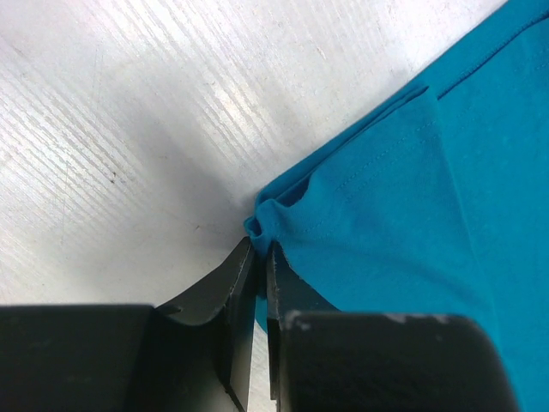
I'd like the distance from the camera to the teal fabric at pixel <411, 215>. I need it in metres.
The depth is 0.169 metres.

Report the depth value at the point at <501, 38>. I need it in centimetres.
The point at <501, 38> sits about 15.3 centimetres away.

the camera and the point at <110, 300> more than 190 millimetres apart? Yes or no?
no

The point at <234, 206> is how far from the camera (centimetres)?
14.5 centimetres.

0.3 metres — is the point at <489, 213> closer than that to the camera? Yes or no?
yes

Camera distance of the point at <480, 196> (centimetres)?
It's about 18.1 centimetres away.

